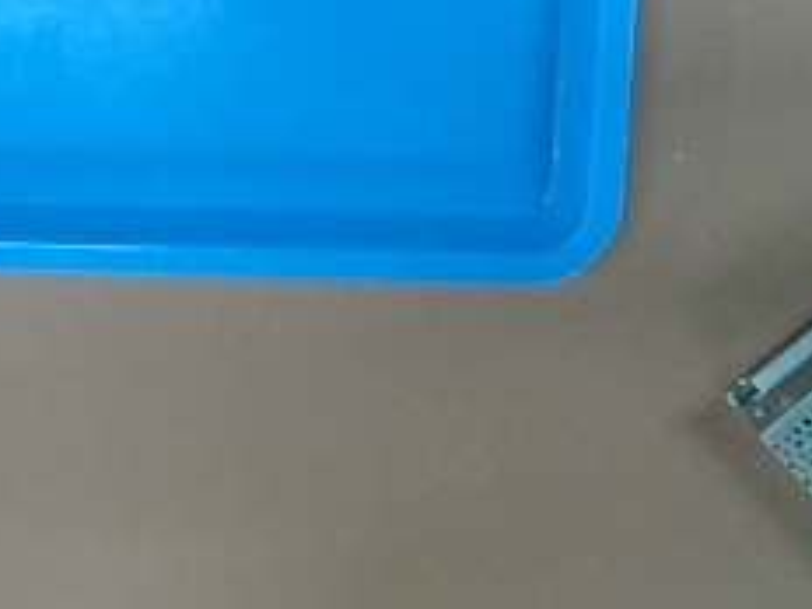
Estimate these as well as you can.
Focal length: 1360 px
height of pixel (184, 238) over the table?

0.018m

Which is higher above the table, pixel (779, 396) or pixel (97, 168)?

pixel (779, 396)

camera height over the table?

0.599m

